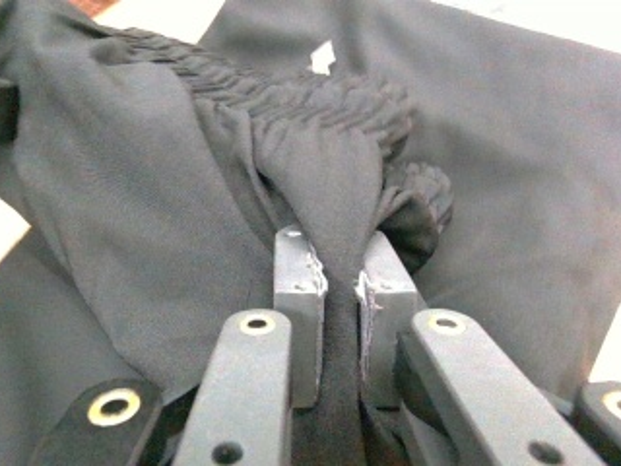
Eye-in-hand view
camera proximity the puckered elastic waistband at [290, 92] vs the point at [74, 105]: the point at [74, 105]
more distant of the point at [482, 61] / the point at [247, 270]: the point at [482, 61]
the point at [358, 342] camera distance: 8.4 cm
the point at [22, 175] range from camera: 15.7 cm
